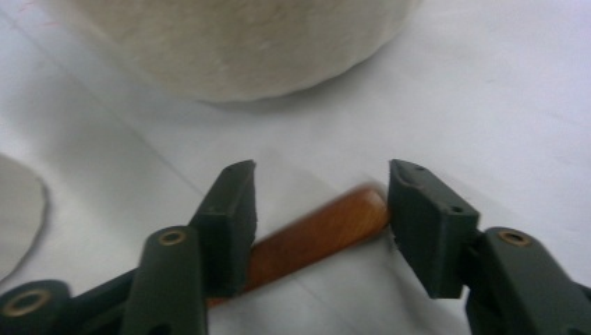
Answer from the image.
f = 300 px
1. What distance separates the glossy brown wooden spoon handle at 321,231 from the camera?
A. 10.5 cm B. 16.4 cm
A
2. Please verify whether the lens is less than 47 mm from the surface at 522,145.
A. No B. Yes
A
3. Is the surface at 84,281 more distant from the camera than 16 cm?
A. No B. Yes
A
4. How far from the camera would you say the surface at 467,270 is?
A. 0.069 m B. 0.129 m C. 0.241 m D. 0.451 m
A
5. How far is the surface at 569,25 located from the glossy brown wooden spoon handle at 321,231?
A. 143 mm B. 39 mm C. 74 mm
A
